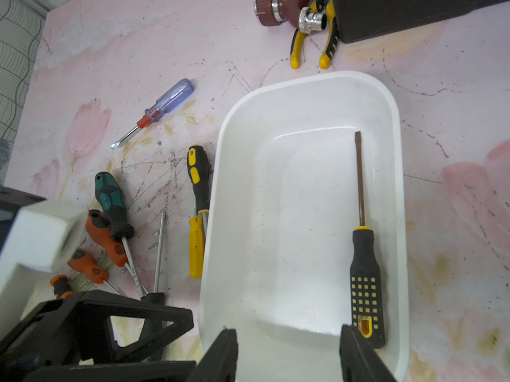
Which is closest to the gripper fingers — the black-and-yellow screwdriver at pixel (365, 270) or the orange screwdriver at pixel (82, 261)?
[A] the black-and-yellow screwdriver
[B] the orange screwdriver

A

